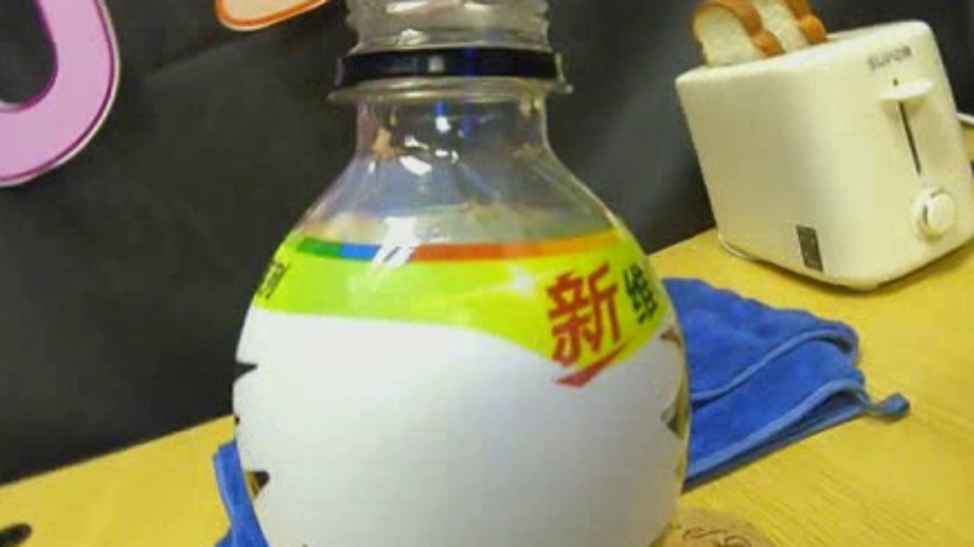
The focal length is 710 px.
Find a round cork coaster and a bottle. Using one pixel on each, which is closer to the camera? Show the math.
Round cork coaster: pixel (714, 545), depth ≈ 23.1 cm
Bottle: pixel (456, 352), depth ≈ 7.6 cm
Comparison: 7.6 < 23.1
Closer: bottle
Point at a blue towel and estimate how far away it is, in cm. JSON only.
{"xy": [774, 356], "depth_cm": 33.1}
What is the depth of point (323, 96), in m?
0.663
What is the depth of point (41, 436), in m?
0.651
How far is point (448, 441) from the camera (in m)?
0.074
